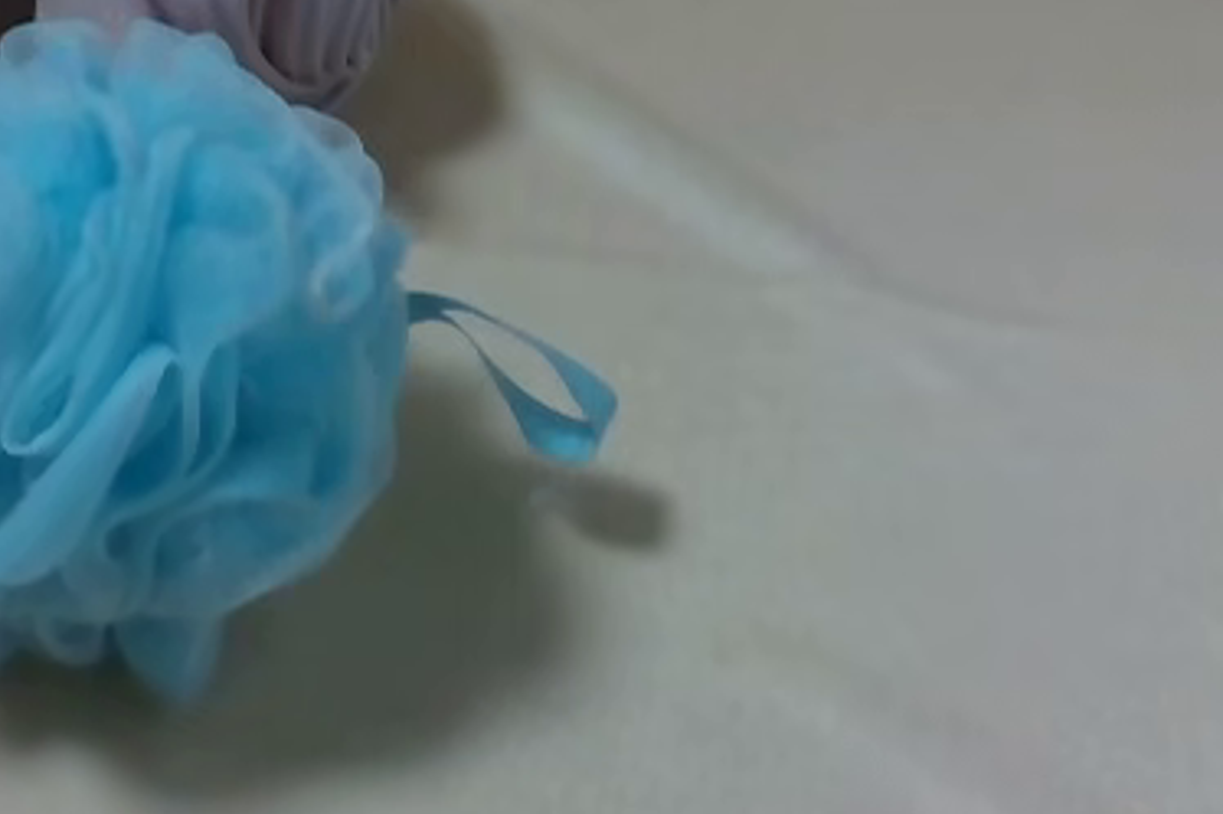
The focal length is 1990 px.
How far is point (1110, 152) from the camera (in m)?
0.578
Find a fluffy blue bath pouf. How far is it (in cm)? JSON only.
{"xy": [50, 367], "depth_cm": 36.0}
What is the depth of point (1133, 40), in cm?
61.4
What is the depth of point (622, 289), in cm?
52.0
